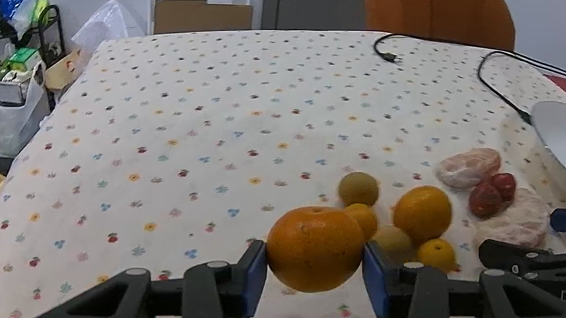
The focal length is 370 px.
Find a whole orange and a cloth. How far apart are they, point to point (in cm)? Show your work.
Whole orange: pixel (313, 245), depth ≈ 14.1 cm
Cloth: pixel (180, 144), depth ≈ 28.6 cm
Offset in the image plane ≈ 11.8 cm
Depth offset = 28.6 - 14.1 = 14.5 cm
Distance = sqrt(offset in the image plane^2 + depth offset^2) = sqrt(11.8^2 + 14.5^2) = 18.7 cm
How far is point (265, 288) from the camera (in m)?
0.20
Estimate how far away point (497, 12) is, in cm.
75.7
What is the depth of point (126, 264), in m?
0.19
